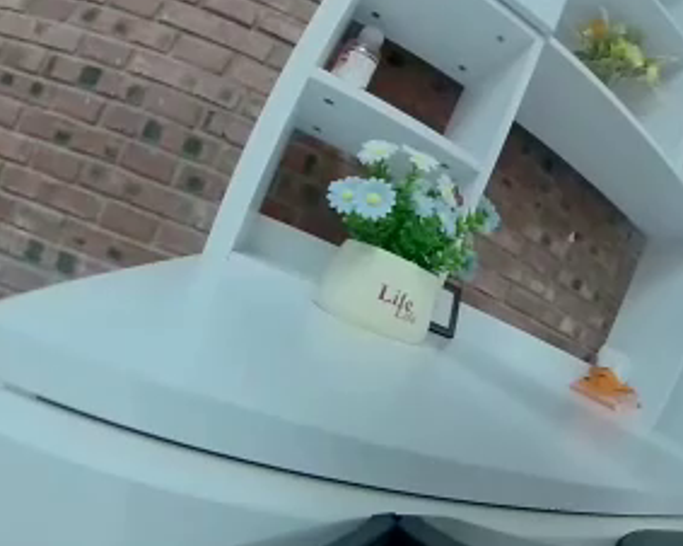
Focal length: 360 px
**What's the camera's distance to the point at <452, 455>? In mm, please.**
113

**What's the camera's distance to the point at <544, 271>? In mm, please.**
884

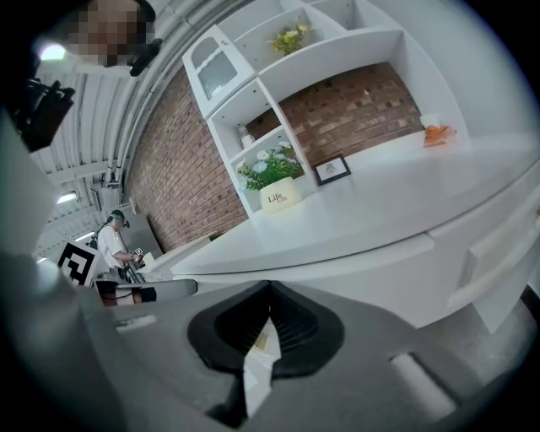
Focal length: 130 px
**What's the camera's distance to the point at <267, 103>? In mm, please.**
503

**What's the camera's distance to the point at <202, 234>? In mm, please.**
1179

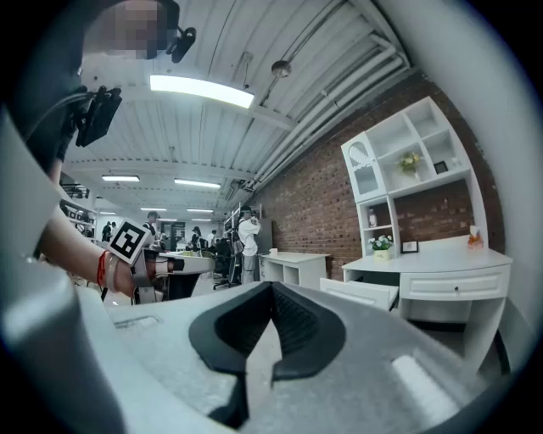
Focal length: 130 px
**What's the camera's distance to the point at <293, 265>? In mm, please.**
1389

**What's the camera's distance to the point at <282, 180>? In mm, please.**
2746

